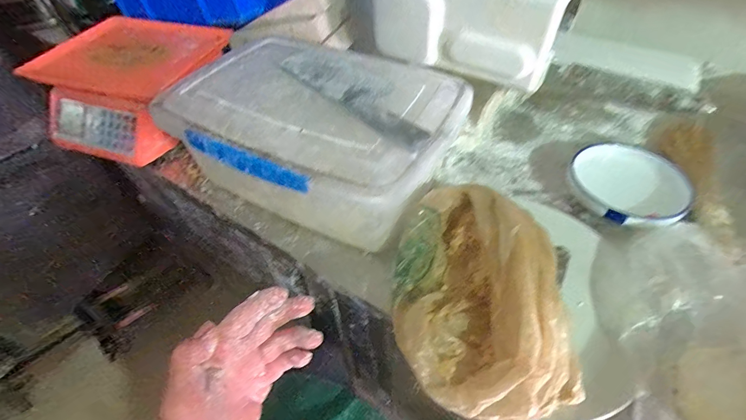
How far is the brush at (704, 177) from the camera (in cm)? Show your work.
Edges: (668, 124), (745, 263)
True size across the view: about 24.4 cm
Size in the image = sqrt((745 - 668)^2 + (263 - 124)^2) = 159 px
Focal length: about 350 px
Distance = focal length * true size / size in the image = 350 * 24.4 / 159 = 53.7 cm
